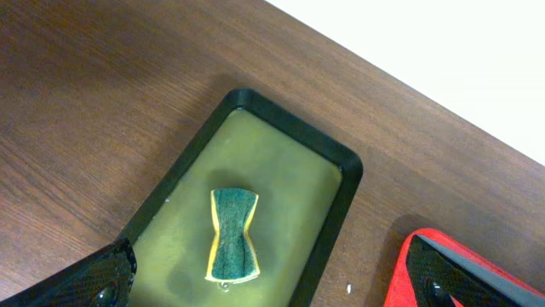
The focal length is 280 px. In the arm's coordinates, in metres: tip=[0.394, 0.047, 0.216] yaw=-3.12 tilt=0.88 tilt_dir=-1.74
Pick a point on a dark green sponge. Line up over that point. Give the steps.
Dark green sponge: pixel (233, 268)
Going straight down, the gripper lands at: (225, 264)
Error right in the image ≈ 0.008 m
Error up in the image ≈ -0.003 m
Image right, in the arm's axes = (cos(yaw), sin(yaw)) = (cos(-3.12), sin(-3.12)) = (-1.000, -0.022)
Image up, in the arm's axes = (-sin(yaw), cos(yaw)) = (0.022, -1.000)
Move = error right × image right + error up × image up = 0.008 × (-1.000, -0.022) + (-0.003) × (0.022, -1.000) = (-0.008, 0.003) m
New position = tip + move = (0.394, 0.047) + (-0.008, 0.003) = (0.386, 0.050) m
Distance to move = √((-0.008)² + 0.003²) = 0.009 m
Lined up to begin with (within 0.02 m)? 0.009 < 0.02, so yes
